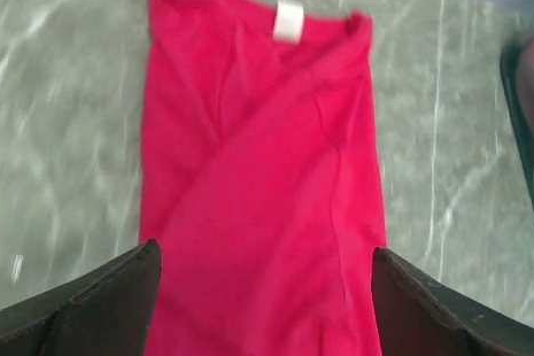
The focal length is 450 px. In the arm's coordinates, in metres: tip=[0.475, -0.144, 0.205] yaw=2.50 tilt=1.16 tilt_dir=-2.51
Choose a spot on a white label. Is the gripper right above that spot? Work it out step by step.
White label: at (289, 10)
Going straight down, the gripper lands at: (124, 271)
Error right in the picture ≈ 0.109 m
Error up in the picture ≈ 0.215 m
Picture right, in the arm's axes = (cos(yaw), sin(yaw)) = (cos(2.50), sin(2.50)) = (-0.801, 0.598)
Picture up, in the arm's axes = (-sin(yaw), cos(yaw)) = (-0.598, -0.801)
Move = error right * picture right + error up * picture up = 0.109 * (-0.801, 0.598) + 0.215 * (-0.598, -0.801) = (-0.216, -0.107) m
Target = tip + move = (0.475, -0.144) + (-0.216, -0.107) = (0.259, -0.251) m
Distance to move = sqrt((-0.216)^2 + (-0.107)^2) = 0.241 m
Lined up (within 0.02 m)? 0.241 >= 0.02, so no
